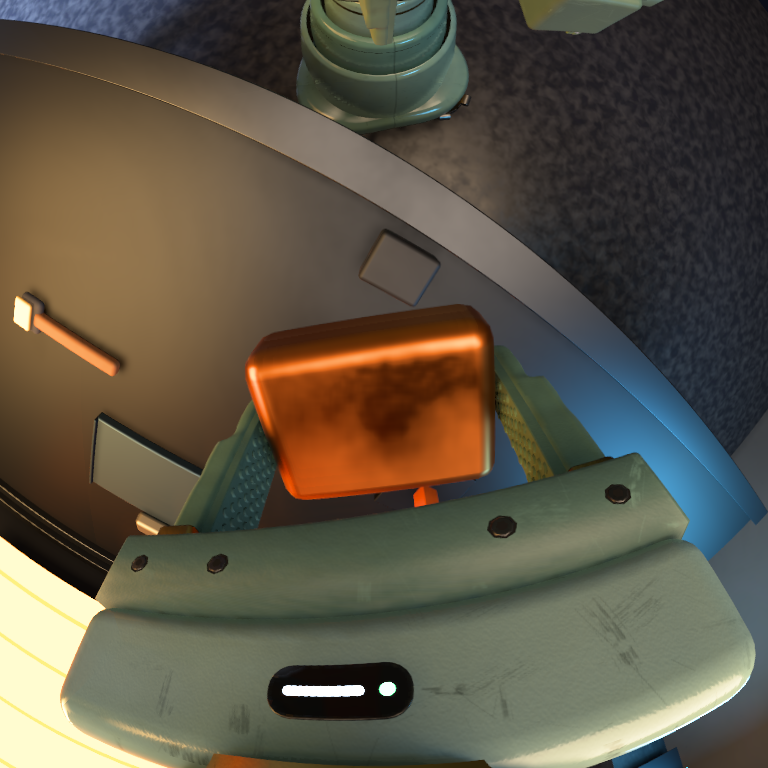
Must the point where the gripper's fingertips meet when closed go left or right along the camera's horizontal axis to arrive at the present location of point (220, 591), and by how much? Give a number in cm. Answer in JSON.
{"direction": "left", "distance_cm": 2.6}

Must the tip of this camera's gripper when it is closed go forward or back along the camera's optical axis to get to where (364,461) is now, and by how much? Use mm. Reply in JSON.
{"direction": "back", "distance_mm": 22}

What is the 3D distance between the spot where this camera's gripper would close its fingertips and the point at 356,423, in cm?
3.1

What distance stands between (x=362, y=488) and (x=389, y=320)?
61mm

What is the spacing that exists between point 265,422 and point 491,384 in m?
0.075

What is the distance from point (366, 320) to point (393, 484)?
0.059m

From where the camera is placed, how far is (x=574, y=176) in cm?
111.9

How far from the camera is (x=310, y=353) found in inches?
4.52

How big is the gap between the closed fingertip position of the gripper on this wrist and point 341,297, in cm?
33.6

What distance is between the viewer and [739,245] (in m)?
1.184

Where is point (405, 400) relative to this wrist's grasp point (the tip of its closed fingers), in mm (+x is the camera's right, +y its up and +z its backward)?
(9, -1, 33)

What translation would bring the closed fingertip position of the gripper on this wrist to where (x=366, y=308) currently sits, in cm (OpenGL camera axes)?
(-2.0, 9.8, -32.0)

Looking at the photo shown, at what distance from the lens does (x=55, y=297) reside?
1.447ft

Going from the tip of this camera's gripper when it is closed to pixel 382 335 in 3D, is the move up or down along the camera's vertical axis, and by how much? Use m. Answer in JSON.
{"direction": "up", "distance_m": 0.018}

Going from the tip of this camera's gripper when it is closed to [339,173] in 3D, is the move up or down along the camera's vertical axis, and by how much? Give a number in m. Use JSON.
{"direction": "up", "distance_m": 0.229}

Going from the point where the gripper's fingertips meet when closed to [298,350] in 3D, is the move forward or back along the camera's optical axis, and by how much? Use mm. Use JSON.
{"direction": "back", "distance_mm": 37}

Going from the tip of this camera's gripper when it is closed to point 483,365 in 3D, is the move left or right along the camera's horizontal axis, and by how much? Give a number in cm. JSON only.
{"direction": "right", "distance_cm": 3.2}

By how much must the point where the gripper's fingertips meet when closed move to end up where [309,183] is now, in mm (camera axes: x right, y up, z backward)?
(-84, 235, -246)

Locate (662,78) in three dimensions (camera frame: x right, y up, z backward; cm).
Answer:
(109.2, 119.8, -88.4)

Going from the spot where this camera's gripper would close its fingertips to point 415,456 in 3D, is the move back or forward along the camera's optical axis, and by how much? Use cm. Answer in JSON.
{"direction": "back", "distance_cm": 2.2}
